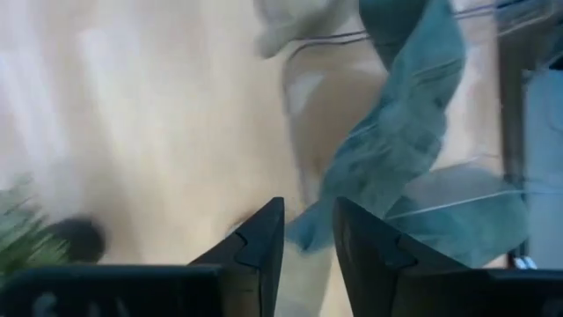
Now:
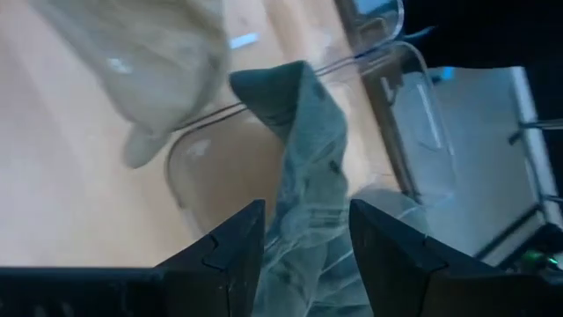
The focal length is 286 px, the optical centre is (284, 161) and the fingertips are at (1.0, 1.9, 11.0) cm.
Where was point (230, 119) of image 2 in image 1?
[350, 46]
